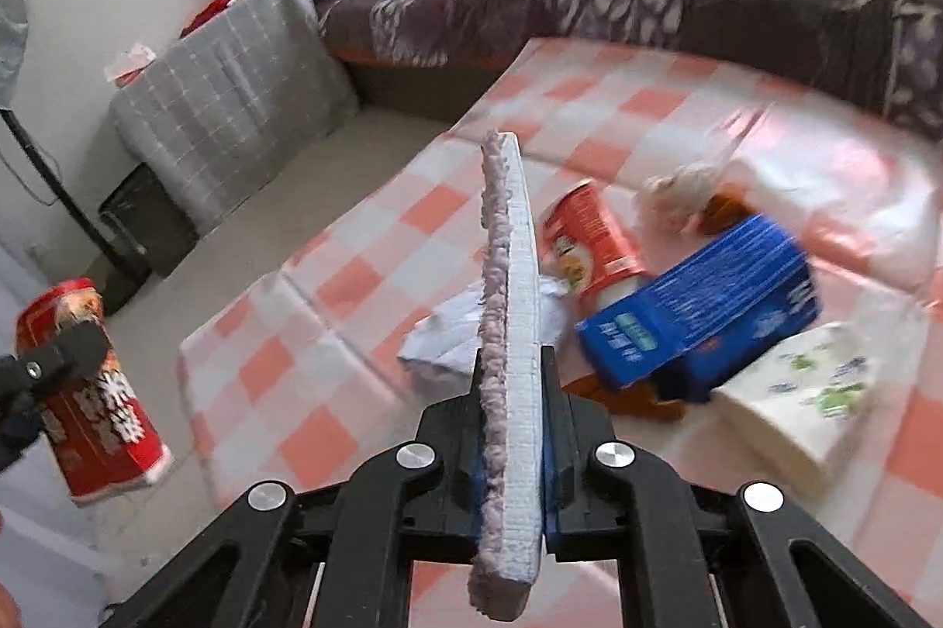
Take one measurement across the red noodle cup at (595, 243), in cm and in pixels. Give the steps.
Actual span: about 5.1 cm
Endpoints: (558, 268), (621, 227)
Span in pixels = sqrt((621 - 558)^2 + (268 - 227)^2) = 75 px
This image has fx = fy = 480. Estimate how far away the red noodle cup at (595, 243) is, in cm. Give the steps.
Distance from the camera = focal length * actual span / span in pixels = 480 * 5.1 / 75 = 32.6 cm
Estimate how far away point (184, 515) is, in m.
0.570
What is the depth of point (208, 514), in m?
0.566
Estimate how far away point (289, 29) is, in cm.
118.3
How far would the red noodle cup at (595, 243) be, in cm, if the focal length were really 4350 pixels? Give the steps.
Distance from the camera = focal length * actual span / span in pixels = 4350 * 5.1 / 75 = 295.8 cm
